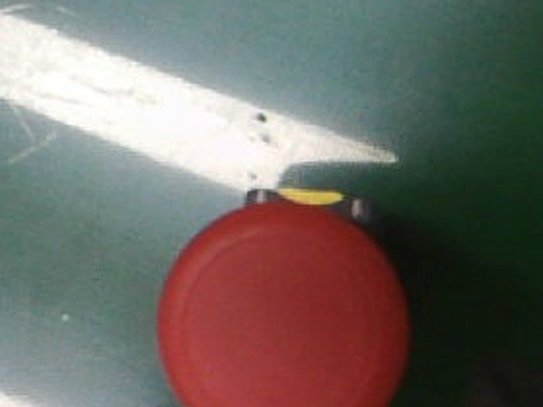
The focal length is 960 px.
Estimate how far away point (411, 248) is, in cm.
21.3
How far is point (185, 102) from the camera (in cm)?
22.2
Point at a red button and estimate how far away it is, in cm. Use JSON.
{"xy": [283, 330], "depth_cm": 15.1}
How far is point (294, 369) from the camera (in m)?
0.15
